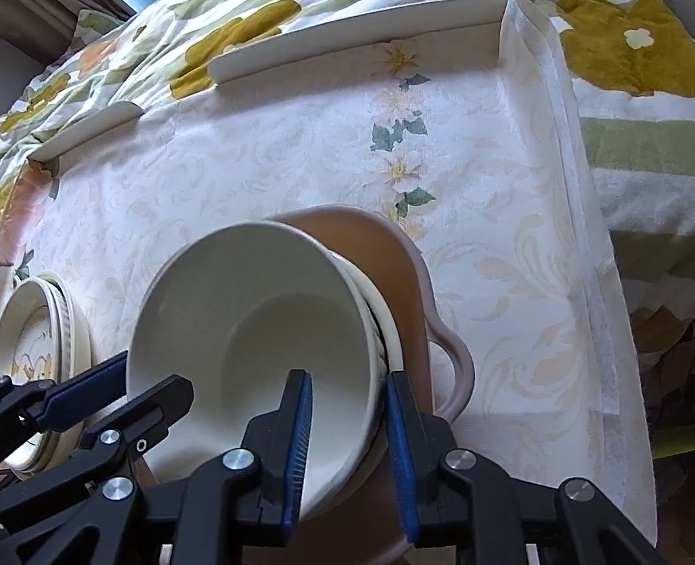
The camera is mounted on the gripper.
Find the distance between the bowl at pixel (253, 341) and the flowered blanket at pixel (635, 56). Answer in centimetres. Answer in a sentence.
A string stretched from the bowl at pixel (253, 341) to the flowered blanket at pixel (635, 56) would measure 58.8 centimetres.
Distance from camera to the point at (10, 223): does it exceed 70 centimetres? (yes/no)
No.
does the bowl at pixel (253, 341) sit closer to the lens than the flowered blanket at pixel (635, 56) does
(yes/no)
Yes.
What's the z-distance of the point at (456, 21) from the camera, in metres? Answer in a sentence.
The camera sees the point at (456, 21) at a depth of 0.233 metres.
